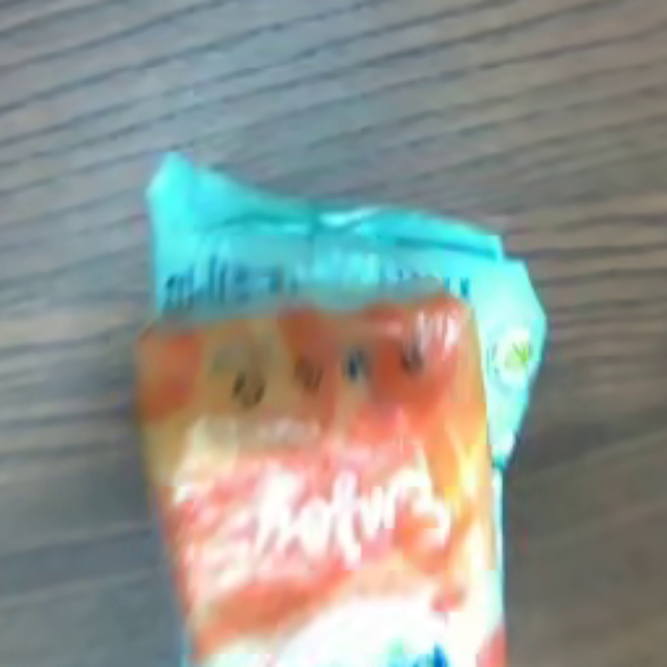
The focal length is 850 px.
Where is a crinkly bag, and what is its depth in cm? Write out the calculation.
Pixel: (323, 370)
Edges: (149, 482), (499, 504)
Size in pixels = sqrt((499 - 149)**2 + (504 - 482)**2) = 351 px
Physical size ~ 5.6 cm
Depth = focal length * physical size / size in pixels = 850 * 5.6 / 351 = 13.6 cm
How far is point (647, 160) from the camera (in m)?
0.275
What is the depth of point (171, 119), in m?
0.250
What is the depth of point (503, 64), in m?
0.264
